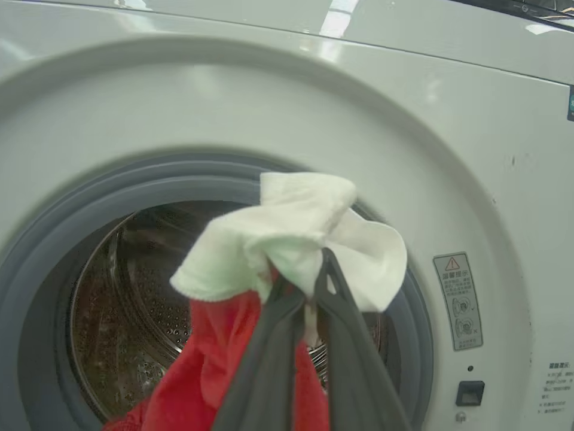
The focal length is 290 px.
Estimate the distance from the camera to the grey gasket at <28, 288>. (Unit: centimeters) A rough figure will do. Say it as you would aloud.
nineteen centimetres
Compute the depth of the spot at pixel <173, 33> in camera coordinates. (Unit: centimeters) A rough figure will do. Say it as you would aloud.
eighteen centimetres
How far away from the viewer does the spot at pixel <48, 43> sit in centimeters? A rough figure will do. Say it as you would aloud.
eighteen centimetres
